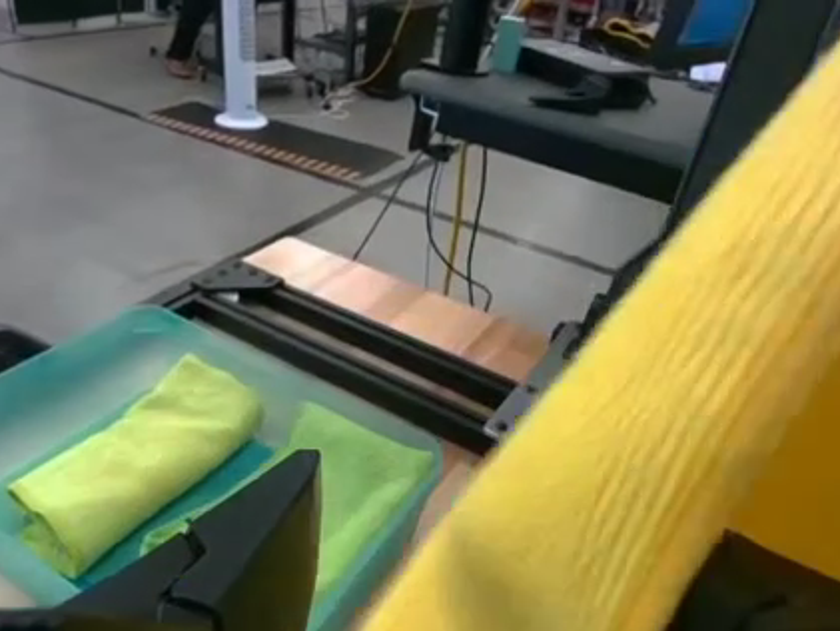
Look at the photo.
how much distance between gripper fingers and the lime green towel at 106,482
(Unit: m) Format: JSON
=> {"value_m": 0.30}
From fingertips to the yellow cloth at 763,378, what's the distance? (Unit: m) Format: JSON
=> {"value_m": 0.05}
